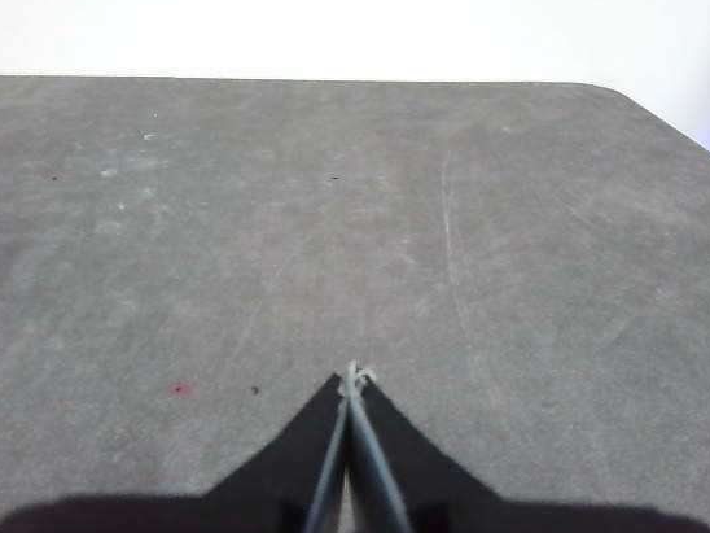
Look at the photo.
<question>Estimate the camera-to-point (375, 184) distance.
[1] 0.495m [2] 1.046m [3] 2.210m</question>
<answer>1</answer>
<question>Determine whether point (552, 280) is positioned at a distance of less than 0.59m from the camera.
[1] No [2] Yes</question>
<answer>2</answer>
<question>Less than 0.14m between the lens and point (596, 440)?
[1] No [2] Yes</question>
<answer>1</answer>
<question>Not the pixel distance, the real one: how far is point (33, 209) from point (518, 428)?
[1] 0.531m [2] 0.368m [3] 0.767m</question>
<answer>2</answer>
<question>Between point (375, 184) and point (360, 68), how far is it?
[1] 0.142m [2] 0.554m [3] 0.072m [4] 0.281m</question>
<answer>4</answer>
